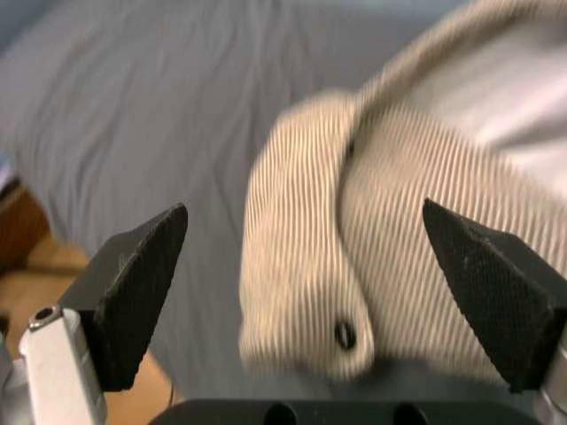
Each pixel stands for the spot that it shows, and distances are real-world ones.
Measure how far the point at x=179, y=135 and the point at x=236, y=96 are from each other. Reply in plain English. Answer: Roughly 103 millimetres in a straight line.
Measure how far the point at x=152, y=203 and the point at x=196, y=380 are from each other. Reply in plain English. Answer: Roughly 208 millimetres in a straight line.
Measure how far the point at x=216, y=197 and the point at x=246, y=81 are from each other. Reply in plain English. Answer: Roughly 173 millimetres in a straight line.
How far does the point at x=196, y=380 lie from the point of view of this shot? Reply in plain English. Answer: Somewhere near 316 millimetres.
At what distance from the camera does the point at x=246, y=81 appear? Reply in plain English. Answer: 479 millimetres or so.
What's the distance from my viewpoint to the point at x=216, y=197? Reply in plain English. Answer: That's 394 millimetres.
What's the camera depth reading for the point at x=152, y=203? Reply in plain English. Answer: Roughly 425 millimetres from the viewpoint.
